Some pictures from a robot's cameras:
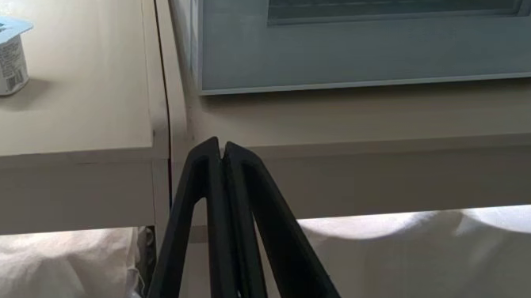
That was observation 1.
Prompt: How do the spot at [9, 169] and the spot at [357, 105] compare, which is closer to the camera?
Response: the spot at [9, 169]

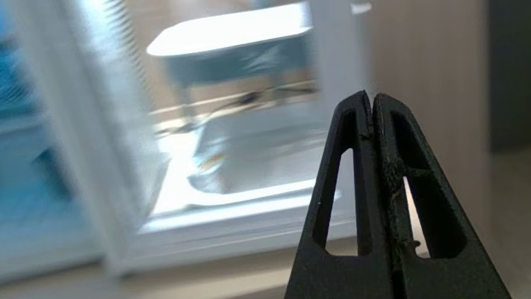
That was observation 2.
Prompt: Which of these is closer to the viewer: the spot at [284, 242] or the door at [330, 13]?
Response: the door at [330, 13]

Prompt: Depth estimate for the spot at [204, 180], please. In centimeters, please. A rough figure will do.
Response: 81 cm

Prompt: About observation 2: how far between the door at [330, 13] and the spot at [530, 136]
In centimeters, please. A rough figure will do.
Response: 224 cm

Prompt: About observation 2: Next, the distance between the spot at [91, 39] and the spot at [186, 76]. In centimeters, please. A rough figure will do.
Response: 16 cm

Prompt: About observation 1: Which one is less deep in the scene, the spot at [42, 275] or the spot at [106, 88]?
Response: the spot at [106, 88]

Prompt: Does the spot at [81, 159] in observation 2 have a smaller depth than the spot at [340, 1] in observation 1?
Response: no

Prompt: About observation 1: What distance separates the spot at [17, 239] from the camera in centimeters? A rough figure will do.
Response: 70 cm

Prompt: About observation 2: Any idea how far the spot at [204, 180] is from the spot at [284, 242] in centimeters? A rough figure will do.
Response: 22 cm

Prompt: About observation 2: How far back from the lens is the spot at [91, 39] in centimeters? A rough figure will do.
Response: 61 cm

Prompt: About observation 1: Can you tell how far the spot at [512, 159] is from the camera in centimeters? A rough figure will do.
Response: 55 cm

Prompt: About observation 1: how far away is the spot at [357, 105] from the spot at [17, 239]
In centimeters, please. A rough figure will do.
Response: 50 cm

